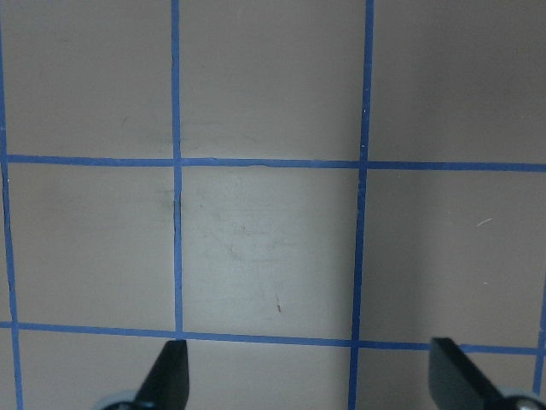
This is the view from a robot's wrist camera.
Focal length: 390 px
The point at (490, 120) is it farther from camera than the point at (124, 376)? no
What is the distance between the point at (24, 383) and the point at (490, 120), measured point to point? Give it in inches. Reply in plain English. About 28.8 inches.
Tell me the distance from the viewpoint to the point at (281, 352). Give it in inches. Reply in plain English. Close to 21.2 inches.
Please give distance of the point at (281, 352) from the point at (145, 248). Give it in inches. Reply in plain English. They're about 9.2 inches apart.
